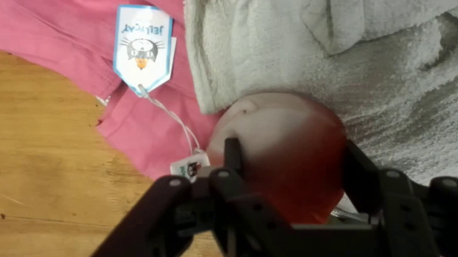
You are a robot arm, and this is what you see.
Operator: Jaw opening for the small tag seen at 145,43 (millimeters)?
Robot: The small tag seen at 145,43: about 34 millimeters.
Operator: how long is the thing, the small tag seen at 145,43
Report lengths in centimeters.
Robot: My estimate is 5.2 centimeters.
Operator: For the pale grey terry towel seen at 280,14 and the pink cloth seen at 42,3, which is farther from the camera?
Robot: the pink cloth
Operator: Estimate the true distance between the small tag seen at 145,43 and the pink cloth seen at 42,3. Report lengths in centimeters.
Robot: About 7.8 centimeters apart.
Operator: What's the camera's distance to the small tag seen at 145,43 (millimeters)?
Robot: 178 millimeters.
